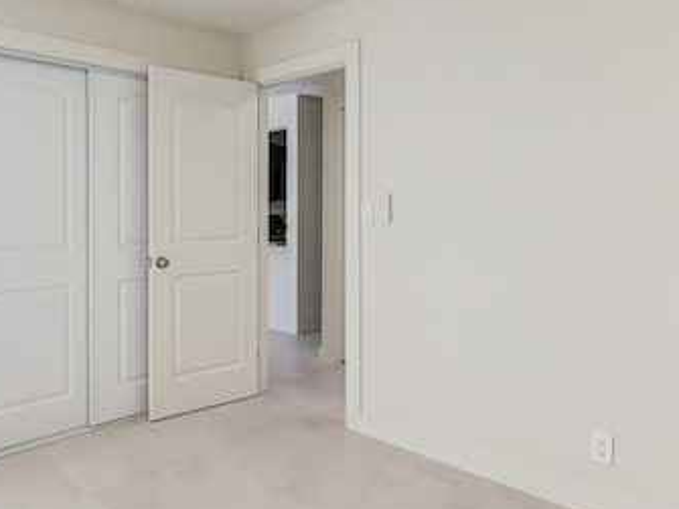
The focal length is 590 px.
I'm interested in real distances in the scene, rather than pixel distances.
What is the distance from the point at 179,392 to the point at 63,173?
1389 millimetres

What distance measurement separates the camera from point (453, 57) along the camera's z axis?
277 cm

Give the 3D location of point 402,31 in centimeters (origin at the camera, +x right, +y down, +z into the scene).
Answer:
(30, -111, 293)

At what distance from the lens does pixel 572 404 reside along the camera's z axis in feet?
8.33

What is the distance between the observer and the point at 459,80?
2.76 metres

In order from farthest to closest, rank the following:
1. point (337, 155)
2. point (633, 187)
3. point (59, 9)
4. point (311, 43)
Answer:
point (337, 155), point (311, 43), point (59, 9), point (633, 187)

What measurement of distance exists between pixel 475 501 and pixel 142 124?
2.48 m

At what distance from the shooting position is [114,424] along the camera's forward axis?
125 inches

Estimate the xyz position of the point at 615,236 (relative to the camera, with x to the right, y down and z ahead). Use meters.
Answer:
(1.02, -0.08, 2.40)

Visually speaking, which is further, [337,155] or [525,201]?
[337,155]

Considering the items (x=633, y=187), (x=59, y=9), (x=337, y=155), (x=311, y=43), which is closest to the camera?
(x=633, y=187)

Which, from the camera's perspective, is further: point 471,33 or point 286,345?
point 286,345

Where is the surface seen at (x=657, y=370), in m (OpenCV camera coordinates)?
(1.13, 0.41, 2.34)

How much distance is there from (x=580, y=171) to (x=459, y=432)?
128 centimetres

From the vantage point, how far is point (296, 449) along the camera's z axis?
2.98 m

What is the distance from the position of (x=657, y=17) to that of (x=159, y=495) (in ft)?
8.69

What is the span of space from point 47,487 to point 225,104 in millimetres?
2246

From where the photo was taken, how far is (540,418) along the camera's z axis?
2623 millimetres

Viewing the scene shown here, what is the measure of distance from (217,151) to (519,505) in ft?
7.75

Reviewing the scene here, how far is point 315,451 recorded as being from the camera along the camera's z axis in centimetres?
297

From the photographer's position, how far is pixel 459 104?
2.77 metres

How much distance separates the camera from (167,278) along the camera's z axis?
3.26 metres

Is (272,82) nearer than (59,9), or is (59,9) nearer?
(59,9)
